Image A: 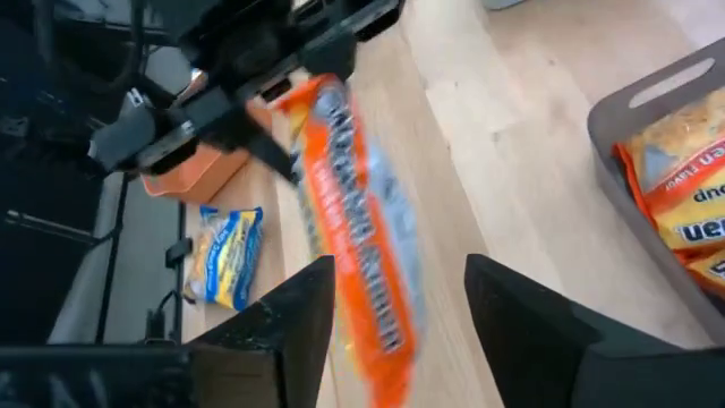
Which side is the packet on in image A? left
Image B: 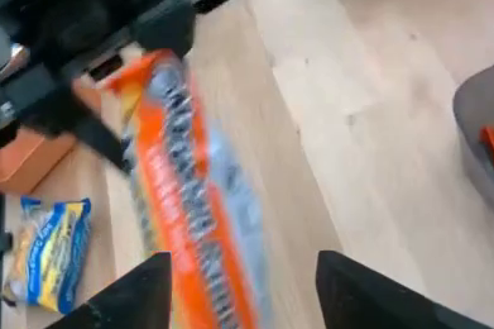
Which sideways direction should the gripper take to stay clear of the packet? right
